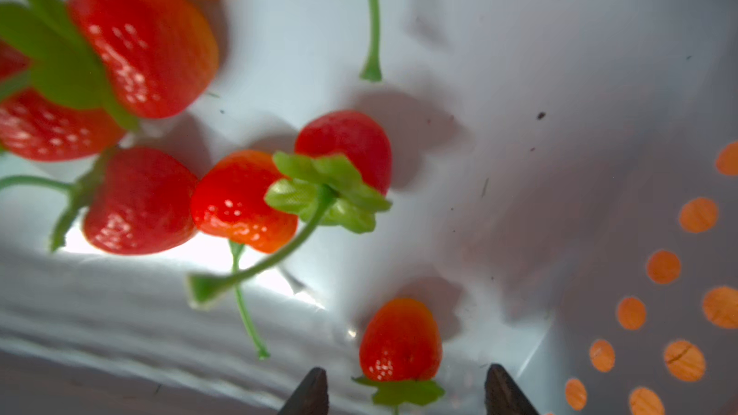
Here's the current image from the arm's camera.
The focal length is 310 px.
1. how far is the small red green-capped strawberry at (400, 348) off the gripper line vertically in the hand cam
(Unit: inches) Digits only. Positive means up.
+0.4
